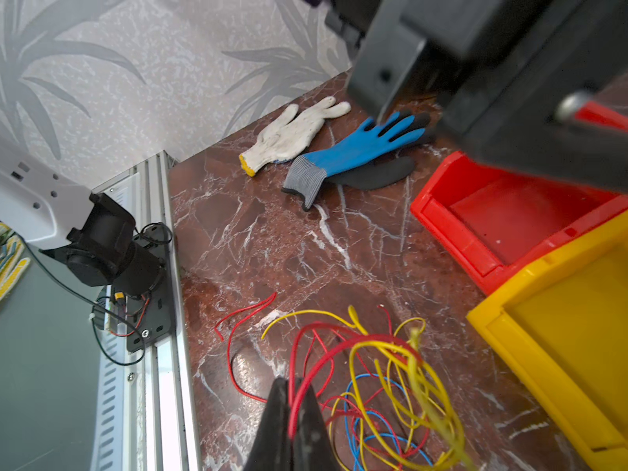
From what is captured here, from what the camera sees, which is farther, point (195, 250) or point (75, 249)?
point (195, 250)

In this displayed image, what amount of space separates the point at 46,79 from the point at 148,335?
1.506ft

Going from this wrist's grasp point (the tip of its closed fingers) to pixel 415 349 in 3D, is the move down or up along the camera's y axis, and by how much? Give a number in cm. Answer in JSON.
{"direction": "down", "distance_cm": 5.4}

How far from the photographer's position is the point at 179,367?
1.042ft

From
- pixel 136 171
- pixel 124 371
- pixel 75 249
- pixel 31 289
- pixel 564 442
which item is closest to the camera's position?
pixel 564 442

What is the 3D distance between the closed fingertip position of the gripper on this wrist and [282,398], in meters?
0.016

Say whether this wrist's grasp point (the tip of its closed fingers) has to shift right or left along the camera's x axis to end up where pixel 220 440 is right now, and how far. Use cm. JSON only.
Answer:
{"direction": "left", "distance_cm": 9.1}

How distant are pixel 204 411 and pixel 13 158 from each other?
29.9 cm

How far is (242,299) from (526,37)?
0.340m

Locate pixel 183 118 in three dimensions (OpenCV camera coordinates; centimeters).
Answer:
(-28.9, -23.9, 55.8)

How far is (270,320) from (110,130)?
51.0cm

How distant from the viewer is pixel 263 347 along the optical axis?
31.0cm

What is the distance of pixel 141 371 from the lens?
1.050 feet

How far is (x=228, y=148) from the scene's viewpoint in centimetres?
52.8

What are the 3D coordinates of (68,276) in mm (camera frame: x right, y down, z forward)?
(-445, 70, 437)

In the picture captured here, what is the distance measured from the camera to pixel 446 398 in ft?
0.801

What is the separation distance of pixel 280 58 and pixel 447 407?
0.620 meters

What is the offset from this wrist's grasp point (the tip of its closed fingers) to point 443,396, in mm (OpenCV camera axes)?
(121, 82, 151)

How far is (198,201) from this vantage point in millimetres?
468

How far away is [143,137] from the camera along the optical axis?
0.548 metres

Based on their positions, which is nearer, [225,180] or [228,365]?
[228,365]

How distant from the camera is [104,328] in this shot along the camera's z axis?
1.187 feet

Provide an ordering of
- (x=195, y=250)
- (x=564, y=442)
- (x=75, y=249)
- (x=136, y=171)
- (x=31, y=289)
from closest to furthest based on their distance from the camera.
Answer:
(x=564, y=442), (x=75, y=249), (x=195, y=250), (x=31, y=289), (x=136, y=171)

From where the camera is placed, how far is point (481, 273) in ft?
0.888

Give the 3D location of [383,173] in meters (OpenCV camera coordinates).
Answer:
(0.097, -0.083, 0.391)

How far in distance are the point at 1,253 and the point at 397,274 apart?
78.0 centimetres

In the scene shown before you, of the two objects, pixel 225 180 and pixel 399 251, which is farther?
pixel 225 180
